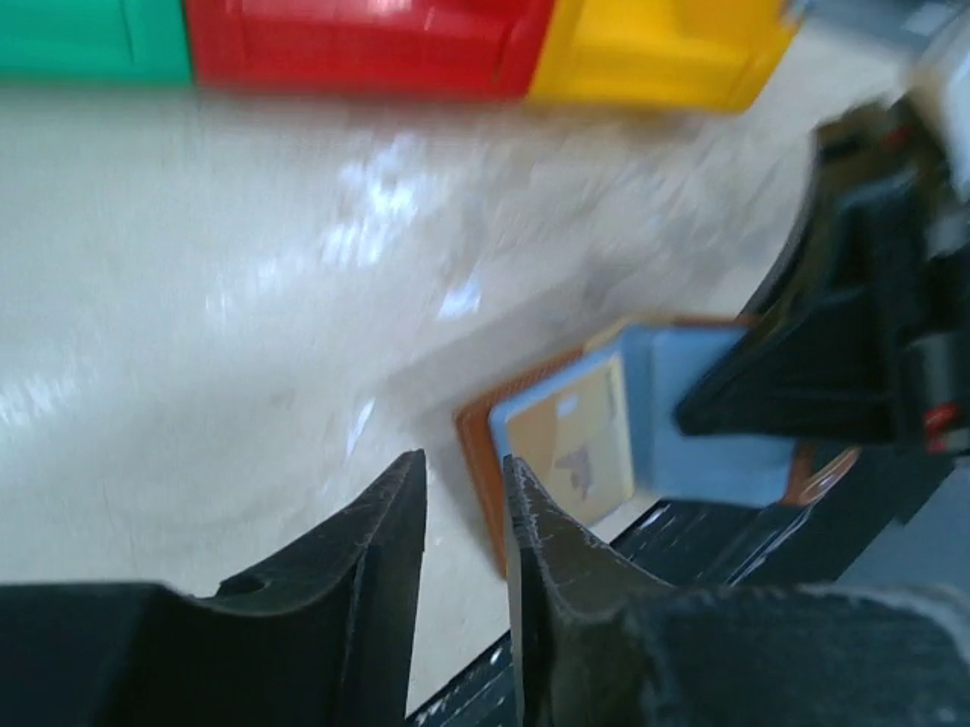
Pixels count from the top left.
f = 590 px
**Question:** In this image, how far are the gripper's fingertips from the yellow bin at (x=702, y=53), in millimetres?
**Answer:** approx 212 millimetres

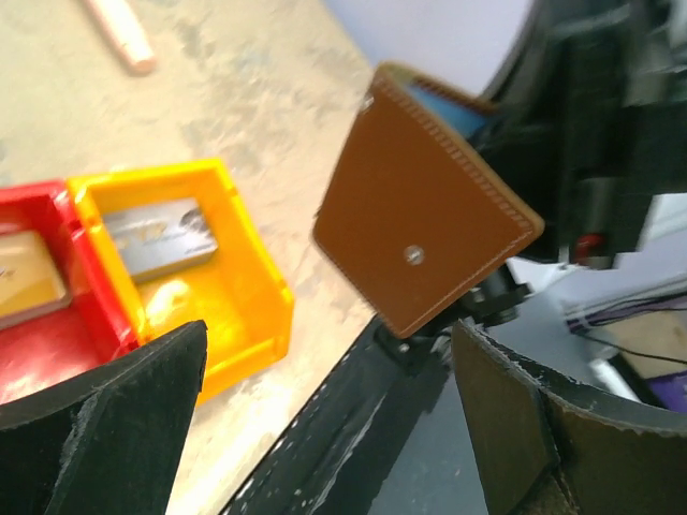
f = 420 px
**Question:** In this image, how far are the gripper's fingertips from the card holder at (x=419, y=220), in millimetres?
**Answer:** approx 56 millimetres

